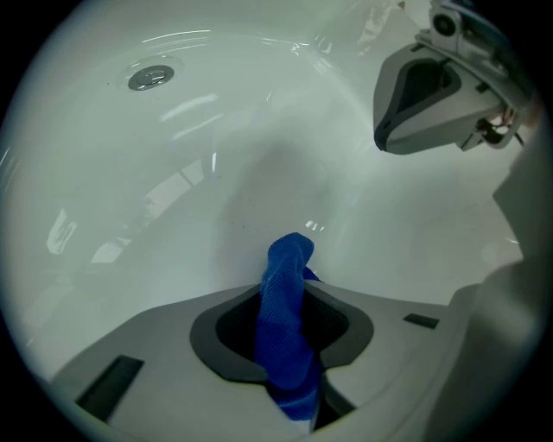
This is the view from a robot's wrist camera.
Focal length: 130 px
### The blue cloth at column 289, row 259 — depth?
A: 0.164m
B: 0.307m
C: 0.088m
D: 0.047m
C

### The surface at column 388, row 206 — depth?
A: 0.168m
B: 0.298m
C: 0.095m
A

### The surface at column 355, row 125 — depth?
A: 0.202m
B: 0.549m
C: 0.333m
A

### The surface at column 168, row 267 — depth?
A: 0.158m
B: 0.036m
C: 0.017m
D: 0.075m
D

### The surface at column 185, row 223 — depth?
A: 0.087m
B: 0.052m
A

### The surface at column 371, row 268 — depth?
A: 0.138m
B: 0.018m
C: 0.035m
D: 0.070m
A

